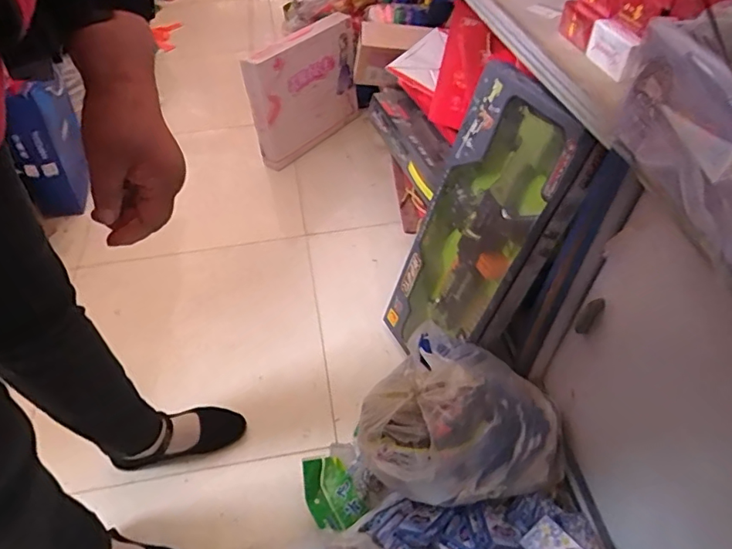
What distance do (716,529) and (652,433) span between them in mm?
118

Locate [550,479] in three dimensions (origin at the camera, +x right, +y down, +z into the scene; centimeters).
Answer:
(28.2, 31.4, 76.8)

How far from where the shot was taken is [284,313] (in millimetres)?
1163

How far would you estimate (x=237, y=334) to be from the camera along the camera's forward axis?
44.53 inches

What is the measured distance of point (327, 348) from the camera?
109.2 cm

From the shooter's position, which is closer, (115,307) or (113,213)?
(113,213)

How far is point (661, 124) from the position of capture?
1.334ft

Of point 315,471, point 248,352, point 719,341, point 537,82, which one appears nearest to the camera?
point 719,341

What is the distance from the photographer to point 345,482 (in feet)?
2.829

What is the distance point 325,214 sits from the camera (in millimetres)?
1424

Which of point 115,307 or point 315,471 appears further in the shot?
point 115,307

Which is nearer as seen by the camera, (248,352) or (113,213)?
(113,213)

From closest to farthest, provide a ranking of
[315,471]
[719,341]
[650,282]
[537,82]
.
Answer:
1. [719,341]
2. [650,282]
3. [537,82]
4. [315,471]

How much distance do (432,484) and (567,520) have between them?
204mm

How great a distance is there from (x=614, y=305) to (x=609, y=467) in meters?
0.245

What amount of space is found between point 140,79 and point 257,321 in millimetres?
817

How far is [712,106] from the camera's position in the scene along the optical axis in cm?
35.7

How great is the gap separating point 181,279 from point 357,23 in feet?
2.795

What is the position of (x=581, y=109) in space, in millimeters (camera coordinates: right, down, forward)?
(266, -203, 617)

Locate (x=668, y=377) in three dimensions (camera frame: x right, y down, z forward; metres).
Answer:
(0.368, 0.125, 0.610)

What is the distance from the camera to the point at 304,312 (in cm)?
116.2

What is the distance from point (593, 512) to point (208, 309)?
87.0cm

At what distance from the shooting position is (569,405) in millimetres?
779
